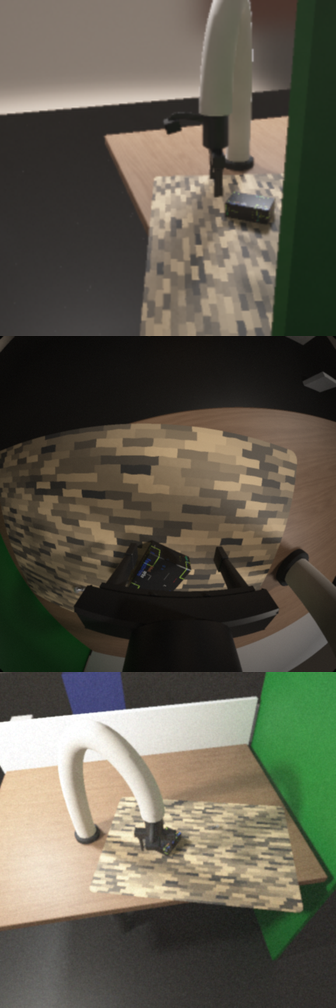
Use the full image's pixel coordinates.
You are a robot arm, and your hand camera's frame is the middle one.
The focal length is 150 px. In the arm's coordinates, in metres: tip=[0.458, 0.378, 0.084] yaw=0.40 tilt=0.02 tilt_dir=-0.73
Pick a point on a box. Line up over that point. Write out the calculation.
Box: pixel (160, 568)
Spot straight below the gripper: (175, 530)
Error right in the picture ~ -0.018 m
Error up in the picture ~ -0.041 m
Picture right, in the arm's axes = (cos(yaw), sin(yaw)) = (cos(0.40), sin(0.40)) = (0.921, 0.389)
Picture up, in the arm's axes = (-sin(yaw), cos(yaw)) = (-0.389, 0.921)
Move = error right * picture right + error up * picture up = -0.018 * (0.921, 0.389) + (-0.041) * (-0.389, 0.921) = (-0.001, -0.045) m
Target = tip + move = (0.458, 0.378) + (-0.001, -0.045) = (0.457, 0.333) m
Length of the move = sqrt((-0.001)**2 + (-0.045)**2) = 0.045 m
Lined up before moving (within 0.02 m)? 0.045 >= 0.02, so no
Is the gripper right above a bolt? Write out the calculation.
Bolt: pixel (78, 589)
Spot straight below the gripper: (175, 530)
Error right in the picture ~ -0.194 m
Error up in the picture ~ -0.157 m
Picture right, in the arm's axes = (cos(yaw), sin(yaw)) = (cos(0.40), sin(0.40)) = (0.921, 0.389)
Picture up, in the arm's axes = (-sin(yaw), cos(yaw)) = (-0.389, 0.921)
Move = error right * picture right + error up * picture up = -0.194 * (0.921, 0.389) + (-0.157) * (-0.389, 0.921) = (-0.118, -0.220) m
Target = tip + move = (0.458, 0.378) + (-0.118, -0.220) = (0.340, 0.158) m
Length of the move = sqrt((-0.118)**2 + (-0.220)**2) = 0.250 m
Lined up (within 0.02 m)? 0.250 >= 0.02, so no
